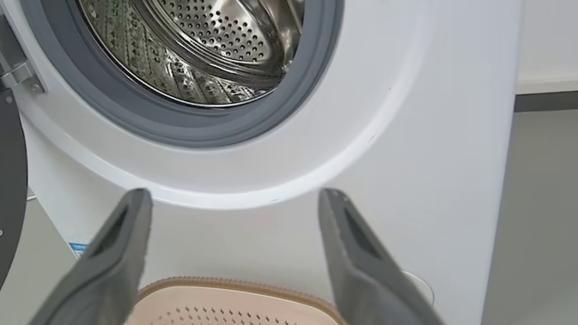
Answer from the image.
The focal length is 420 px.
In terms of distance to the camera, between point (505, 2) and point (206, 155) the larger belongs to point (206, 155).
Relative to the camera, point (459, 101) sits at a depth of 39.2 cm.
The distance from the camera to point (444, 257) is 50.7 cm.
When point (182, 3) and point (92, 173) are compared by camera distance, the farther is point (182, 3).
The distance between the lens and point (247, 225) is 54.0 cm.
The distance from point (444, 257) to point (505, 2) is 28.4 cm.
